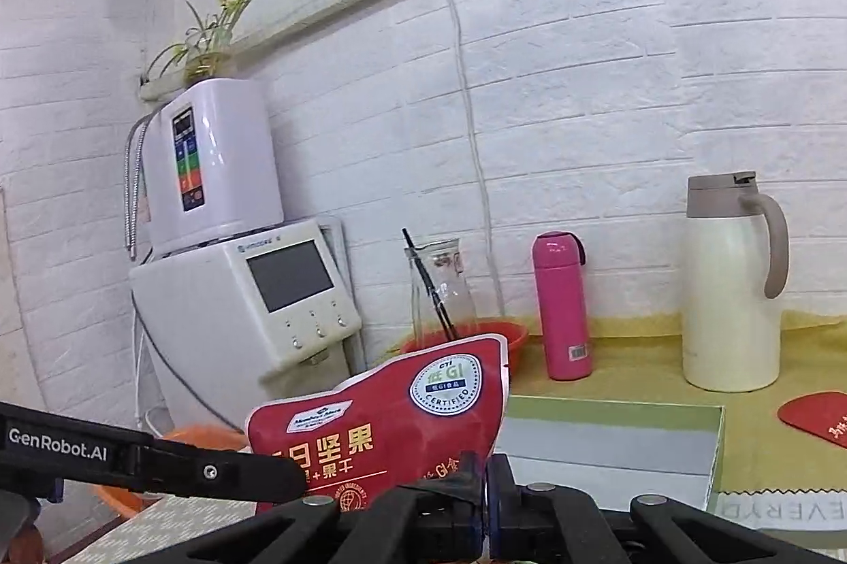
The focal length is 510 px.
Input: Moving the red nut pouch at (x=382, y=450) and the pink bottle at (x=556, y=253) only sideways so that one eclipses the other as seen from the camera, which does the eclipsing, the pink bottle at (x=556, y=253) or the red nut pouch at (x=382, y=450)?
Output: The red nut pouch
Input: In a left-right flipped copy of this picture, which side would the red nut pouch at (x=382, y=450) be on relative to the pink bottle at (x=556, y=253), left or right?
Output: Right
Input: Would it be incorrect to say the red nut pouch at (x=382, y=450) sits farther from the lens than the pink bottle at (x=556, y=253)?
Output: Yes
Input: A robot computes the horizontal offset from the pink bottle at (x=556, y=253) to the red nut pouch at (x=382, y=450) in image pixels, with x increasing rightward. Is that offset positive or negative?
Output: Negative
